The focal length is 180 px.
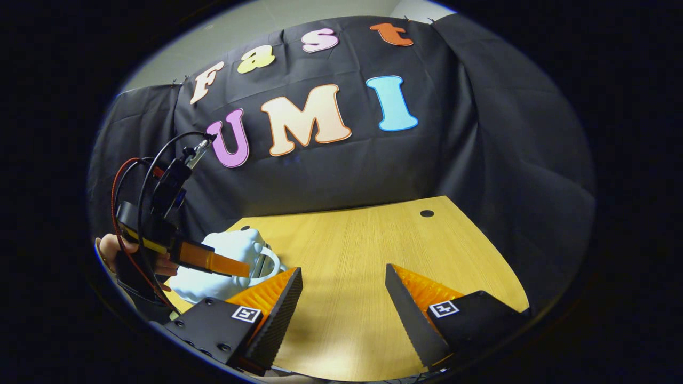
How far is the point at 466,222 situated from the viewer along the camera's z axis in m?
0.493

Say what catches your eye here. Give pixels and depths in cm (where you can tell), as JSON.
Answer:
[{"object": "table", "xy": [363, 250], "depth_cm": 50.9}, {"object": "suitcase", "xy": [238, 246]}]

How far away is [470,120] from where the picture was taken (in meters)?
0.558

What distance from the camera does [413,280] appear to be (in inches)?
4.32

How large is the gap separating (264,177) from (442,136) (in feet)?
2.838

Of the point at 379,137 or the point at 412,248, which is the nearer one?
the point at 412,248

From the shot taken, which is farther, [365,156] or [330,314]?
[365,156]

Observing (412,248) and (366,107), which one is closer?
(412,248)

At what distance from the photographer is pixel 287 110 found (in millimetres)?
640

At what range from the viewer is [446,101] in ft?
1.796

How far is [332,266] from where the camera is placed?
465 millimetres

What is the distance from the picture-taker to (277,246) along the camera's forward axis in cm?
60.0

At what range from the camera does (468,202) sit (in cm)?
72.1

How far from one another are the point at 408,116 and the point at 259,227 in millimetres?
915

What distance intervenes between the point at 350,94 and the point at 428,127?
37.4 cm

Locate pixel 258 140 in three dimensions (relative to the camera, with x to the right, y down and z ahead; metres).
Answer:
(-0.389, -0.311, 0.695)

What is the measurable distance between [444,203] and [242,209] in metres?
1.051

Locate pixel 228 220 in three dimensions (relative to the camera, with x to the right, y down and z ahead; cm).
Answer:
(-71.2, 15.8, 89.8)
